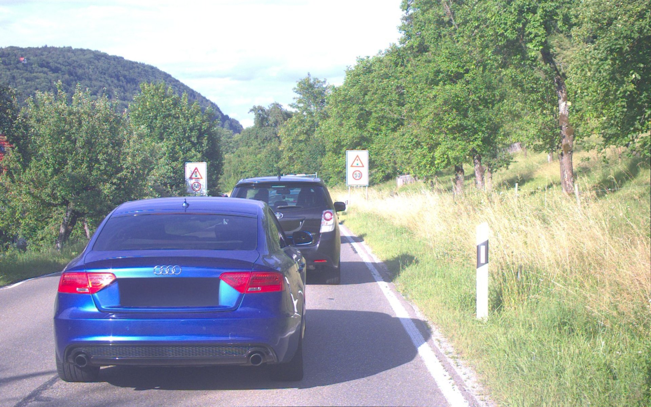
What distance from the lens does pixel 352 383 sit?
884 centimetres

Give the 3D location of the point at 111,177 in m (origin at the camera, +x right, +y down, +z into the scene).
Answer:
(-8.02, -0.82, 44.02)

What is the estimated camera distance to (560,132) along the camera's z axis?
26313 mm

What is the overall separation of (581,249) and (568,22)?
1367cm

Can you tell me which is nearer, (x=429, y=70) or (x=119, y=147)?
(x=429, y=70)

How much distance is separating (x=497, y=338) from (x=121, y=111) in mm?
35638

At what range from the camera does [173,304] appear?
7.85 metres

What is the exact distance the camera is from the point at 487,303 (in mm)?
12466

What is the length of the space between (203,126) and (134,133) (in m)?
30.5

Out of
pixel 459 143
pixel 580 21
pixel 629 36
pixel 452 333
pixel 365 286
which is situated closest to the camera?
pixel 452 333

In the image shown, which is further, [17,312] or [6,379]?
[17,312]

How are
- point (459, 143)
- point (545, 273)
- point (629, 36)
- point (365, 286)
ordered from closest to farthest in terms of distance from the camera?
point (545, 273) < point (365, 286) < point (629, 36) < point (459, 143)

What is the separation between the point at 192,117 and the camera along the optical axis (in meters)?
74.6

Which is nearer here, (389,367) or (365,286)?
(389,367)

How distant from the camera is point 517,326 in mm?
11308

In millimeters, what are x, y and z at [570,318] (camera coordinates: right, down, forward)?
(2221, 1068, 10446)

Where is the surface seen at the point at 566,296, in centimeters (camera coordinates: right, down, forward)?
(235, 93, 1122)

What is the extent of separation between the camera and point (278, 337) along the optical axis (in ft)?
25.6

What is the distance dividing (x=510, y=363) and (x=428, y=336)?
7.53 feet

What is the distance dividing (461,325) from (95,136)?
33.1m

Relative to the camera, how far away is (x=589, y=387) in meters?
7.53

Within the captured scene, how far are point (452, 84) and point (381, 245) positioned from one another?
40.4ft

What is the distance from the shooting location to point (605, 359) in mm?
8476
